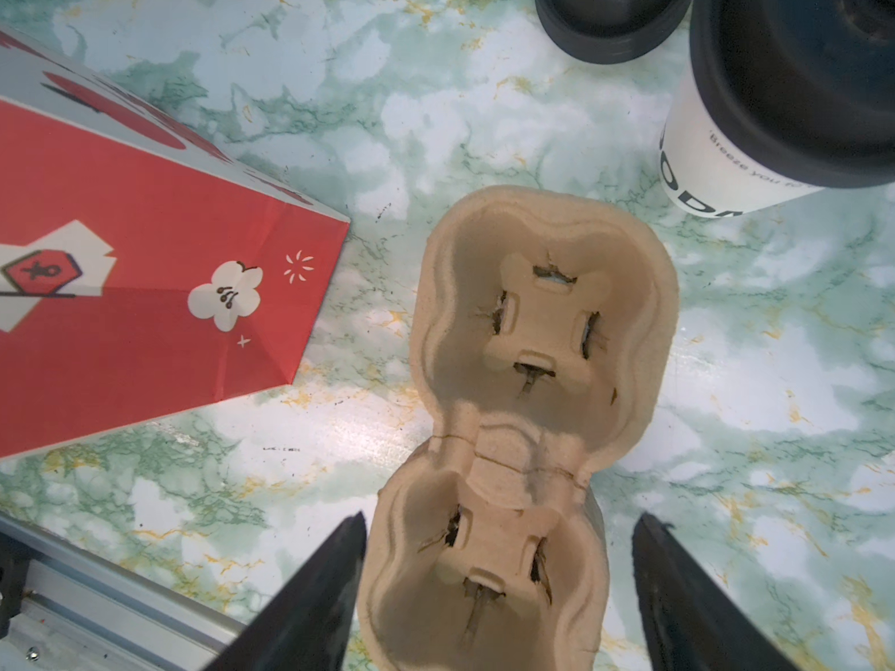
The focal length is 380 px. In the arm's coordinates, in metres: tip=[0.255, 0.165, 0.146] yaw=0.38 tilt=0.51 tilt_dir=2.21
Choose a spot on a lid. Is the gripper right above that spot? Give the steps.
Lid: pixel (868, 73)
Going straight down, the gripper lands at: (511, 454)
Offset right in the picture ≈ 0.093 m
Offset up in the picture ≈ 0.109 m
Picture right, in the arm's axes = (cos(yaw), sin(yaw)) = (cos(0.38), sin(0.38)) = (0.929, 0.371)
Picture up, in the arm's axes = (-sin(yaw), cos(yaw)) = (-0.371, 0.929)
Move = offset right × picture right + offset up × picture up = 0.093 × (0.929, 0.371) + 0.109 × (-0.371, 0.929) = (0.046, 0.136) m
New position = tip + move = (0.255, 0.165) + (0.046, 0.136) = (0.301, 0.301) m
Length of the move = √(0.046² + 0.136²) = 0.144 m
Lined up (within 0.02 m)? 0.144 ≥ 0.02, so no
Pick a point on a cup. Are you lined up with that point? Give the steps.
Cup: pixel (707, 161)
Going straight down, the gripper lands at: (511, 454)
Offset right in the picture ≈ 0.077 m
Offset up in the picture ≈ 0.112 m
Picture right, in the arm's axes = (cos(yaw), sin(yaw)) = (cos(0.38), sin(0.38)) = (0.929, 0.371)
Picture up, in the arm's axes = (-sin(yaw), cos(yaw)) = (-0.371, 0.929)
Move = offset right × picture right + offset up × picture up = 0.077 × (0.929, 0.371) + 0.112 × (-0.371, 0.929) = (0.030, 0.133) m
New position = tip + move = (0.255, 0.165) + (0.030, 0.133) = (0.285, 0.298) m
Length of the move = √(0.030² + 0.133²) = 0.136 m
Lined up (within 0.02 m)? 0.136 ≥ 0.02, so no
